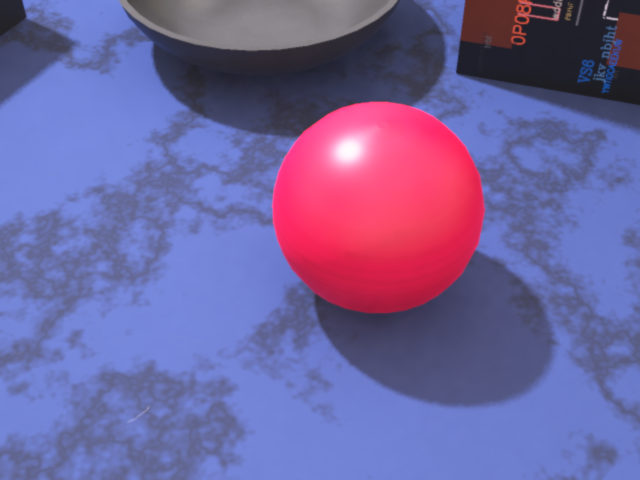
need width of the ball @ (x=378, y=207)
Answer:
Approx. 6.4 cm
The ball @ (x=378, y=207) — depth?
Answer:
Approx. 26.1 cm
